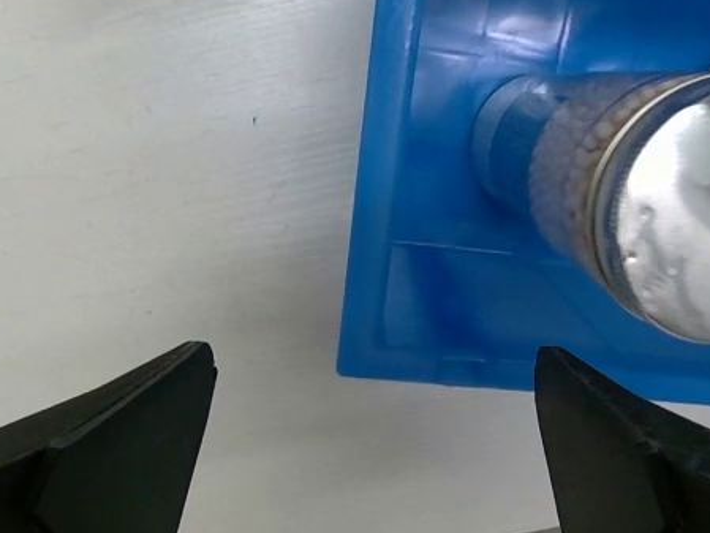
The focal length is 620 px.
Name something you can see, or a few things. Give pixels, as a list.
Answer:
- bin (421,301)

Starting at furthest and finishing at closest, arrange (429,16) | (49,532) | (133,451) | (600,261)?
(429,16)
(600,261)
(133,451)
(49,532)

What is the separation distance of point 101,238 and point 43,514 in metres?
0.214

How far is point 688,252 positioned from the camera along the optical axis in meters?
0.124

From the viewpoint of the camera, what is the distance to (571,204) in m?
0.144

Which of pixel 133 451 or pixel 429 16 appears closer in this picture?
pixel 133 451

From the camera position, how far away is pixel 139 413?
0.111 m

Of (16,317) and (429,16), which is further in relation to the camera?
(16,317)

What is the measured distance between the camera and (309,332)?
0.294 meters

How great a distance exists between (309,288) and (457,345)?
115 millimetres

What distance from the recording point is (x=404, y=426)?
0.310 meters

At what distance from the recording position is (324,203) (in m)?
0.276

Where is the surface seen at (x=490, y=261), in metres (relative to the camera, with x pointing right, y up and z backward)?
(0.062, 0.002, -0.278)

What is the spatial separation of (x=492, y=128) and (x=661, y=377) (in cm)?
10.6

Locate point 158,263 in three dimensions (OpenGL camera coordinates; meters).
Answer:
(-0.087, 0.001, -0.283)

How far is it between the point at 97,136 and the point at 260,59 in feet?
0.248

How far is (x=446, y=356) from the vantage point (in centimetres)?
17.9

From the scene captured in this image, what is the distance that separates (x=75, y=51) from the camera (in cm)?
25.6
